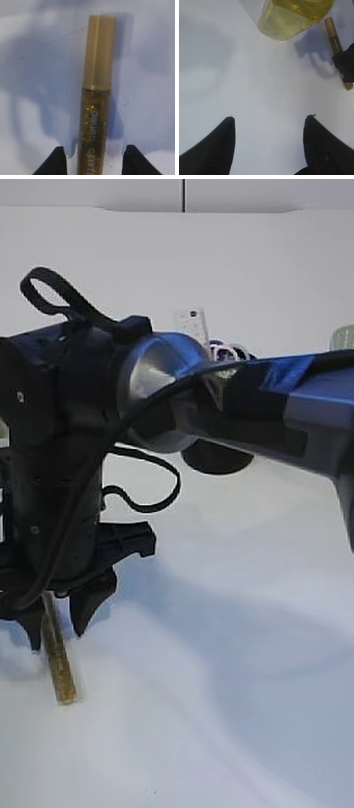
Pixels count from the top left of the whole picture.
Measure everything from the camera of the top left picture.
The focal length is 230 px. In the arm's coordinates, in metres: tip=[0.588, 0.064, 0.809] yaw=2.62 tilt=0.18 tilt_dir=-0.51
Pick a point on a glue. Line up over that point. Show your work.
Glue: pixel (95, 118)
Spot straight below the gripper: (92, 152)
Offset right in the picture ≈ 0.002 m
Offset up in the picture ≈ 0.019 m
Picture right, in the arm's axes = (cos(yaw), sin(yaw)) = (cos(2.62), sin(2.62)) = (-0.867, 0.498)
Picture up, in the arm's axes = (-sin(yaw), cos(yaw)) = (-0.498, -0.867)
Move = offset right × picture right + offset up × picture up = 0.002 × (-0.867, 0.498) + 0.019 × (-0.498, -0.867) = (-0.011, -0.015) m
New position = tip + move = (0.588, 0.064) + (-0.011, -0.015) = (0.577, 0.049) m
Length of the move = √((-0.011)² + (-0.015)²) = 0.019 m
Lined up before moving (within 0.02 m)? 0.019 < 0.02, so yes
